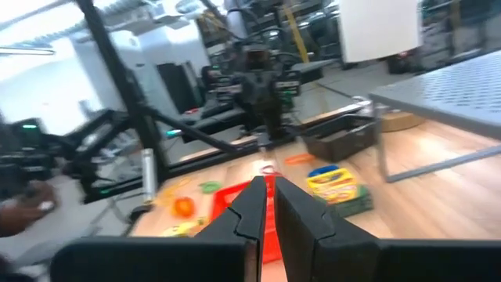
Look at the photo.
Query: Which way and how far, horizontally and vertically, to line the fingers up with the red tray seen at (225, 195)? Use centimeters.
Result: 5.0 cm to the left / 18.8 cm down.
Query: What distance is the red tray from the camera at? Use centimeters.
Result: About 44.7 cm.
